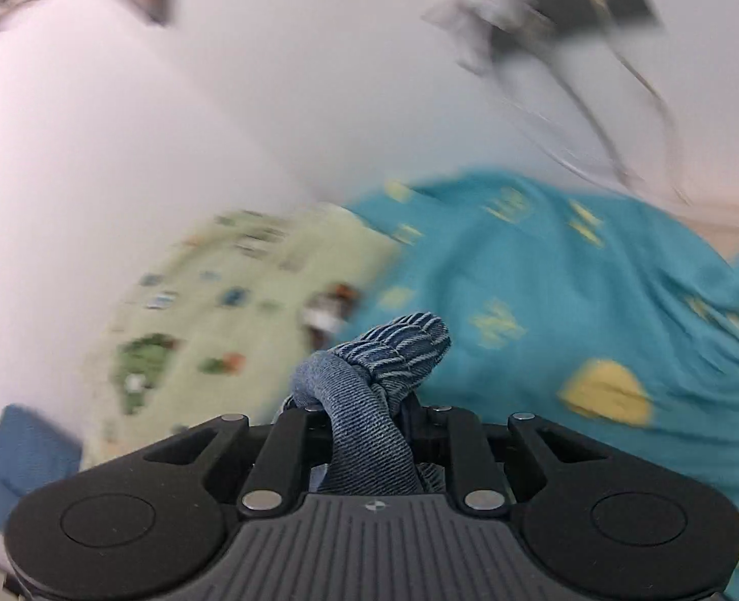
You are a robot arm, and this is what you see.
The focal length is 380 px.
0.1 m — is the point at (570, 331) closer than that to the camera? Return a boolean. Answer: False
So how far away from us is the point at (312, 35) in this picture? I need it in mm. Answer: 498
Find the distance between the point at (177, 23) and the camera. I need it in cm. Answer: 65.9
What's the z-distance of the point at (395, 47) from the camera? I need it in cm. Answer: 42.6
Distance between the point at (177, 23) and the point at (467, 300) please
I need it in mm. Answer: 931
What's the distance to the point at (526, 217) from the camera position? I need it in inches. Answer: 16.4
